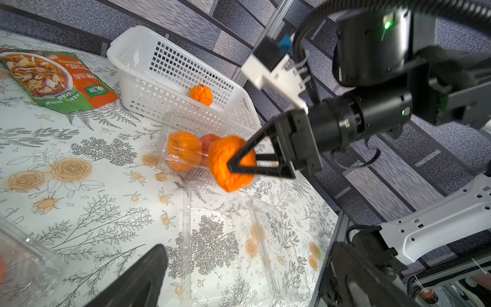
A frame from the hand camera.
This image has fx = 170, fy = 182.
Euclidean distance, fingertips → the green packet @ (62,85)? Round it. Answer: 42 cm
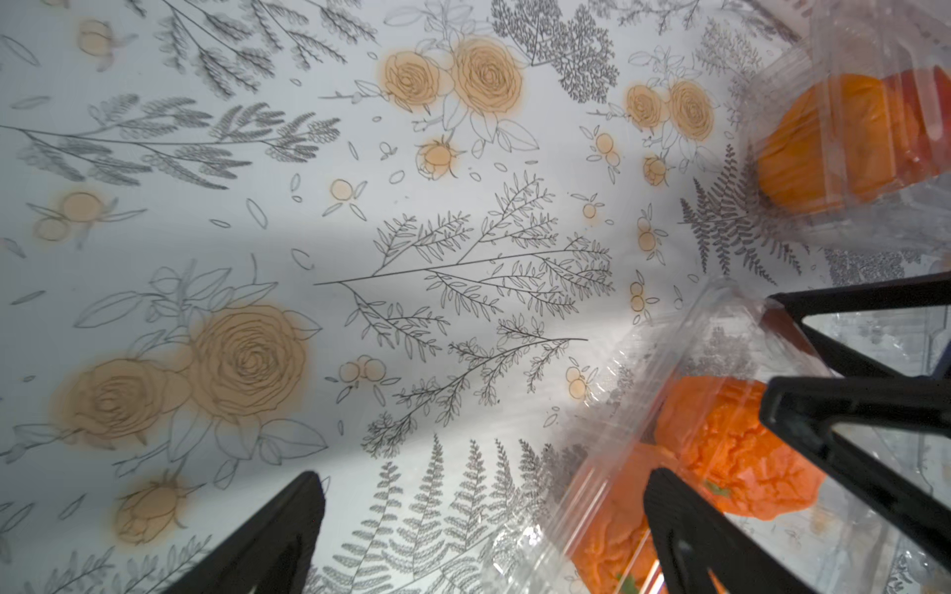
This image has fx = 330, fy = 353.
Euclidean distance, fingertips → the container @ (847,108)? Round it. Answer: 27 cm
